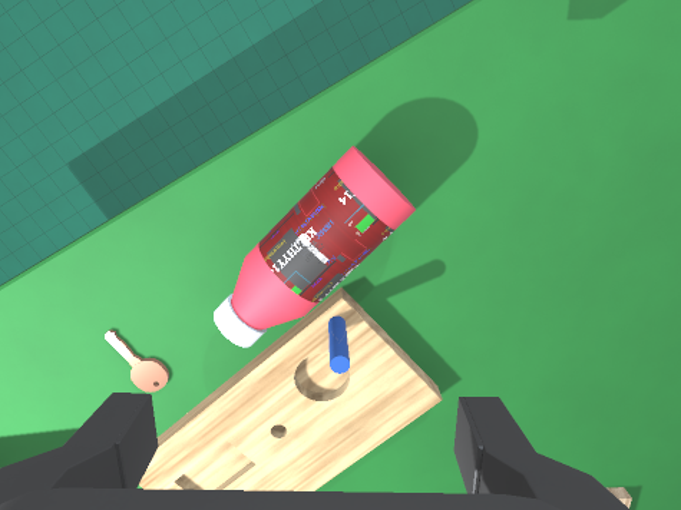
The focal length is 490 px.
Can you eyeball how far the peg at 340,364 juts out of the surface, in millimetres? 45mm
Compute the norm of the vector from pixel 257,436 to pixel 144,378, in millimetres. 84mm
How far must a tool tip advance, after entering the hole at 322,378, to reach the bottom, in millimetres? 9mm
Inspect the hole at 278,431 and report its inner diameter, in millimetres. 11mm
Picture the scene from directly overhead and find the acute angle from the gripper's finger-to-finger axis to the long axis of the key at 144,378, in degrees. 56°
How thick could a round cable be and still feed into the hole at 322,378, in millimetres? 36mm
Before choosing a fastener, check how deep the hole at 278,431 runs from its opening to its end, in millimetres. 10mm
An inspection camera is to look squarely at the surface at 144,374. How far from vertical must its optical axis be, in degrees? 0°
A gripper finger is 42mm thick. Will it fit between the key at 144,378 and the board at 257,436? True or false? False
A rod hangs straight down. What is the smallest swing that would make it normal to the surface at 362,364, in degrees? 0°
